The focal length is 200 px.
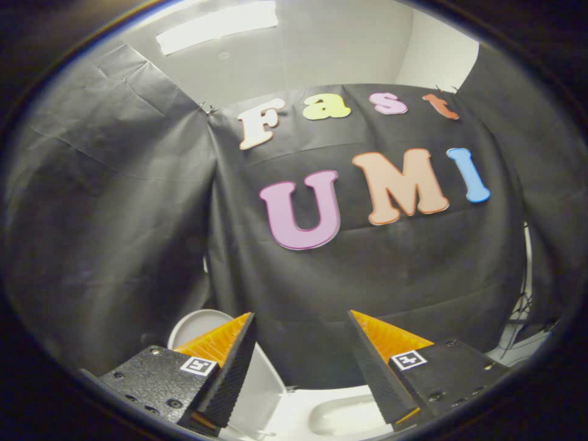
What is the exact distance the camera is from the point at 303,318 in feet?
1.93

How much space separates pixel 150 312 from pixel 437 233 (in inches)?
37.59

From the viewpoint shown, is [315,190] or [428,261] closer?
[428,261]

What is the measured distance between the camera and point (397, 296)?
526 mm

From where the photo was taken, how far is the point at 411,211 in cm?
60.6

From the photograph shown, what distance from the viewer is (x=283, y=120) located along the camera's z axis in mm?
939

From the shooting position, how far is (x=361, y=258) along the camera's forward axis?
1.986ft

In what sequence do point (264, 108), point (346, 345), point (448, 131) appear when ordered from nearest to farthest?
point (346, 345) < point (448, 131) < point (264, 108)

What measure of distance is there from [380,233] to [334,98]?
2.940 feet

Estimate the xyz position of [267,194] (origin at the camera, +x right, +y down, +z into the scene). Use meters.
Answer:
(-0.107, -0.123, 0.802)

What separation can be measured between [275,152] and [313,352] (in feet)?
3.14

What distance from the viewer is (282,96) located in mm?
1032

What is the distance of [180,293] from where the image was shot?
0.52 m

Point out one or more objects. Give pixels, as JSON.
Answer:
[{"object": "ceiling light", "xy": [218, 24]}]

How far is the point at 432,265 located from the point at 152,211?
97.7 cm

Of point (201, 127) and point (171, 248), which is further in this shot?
point (201, 127)

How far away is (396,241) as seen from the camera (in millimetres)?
590

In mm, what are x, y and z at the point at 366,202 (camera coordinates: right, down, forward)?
(256, -74, 664)
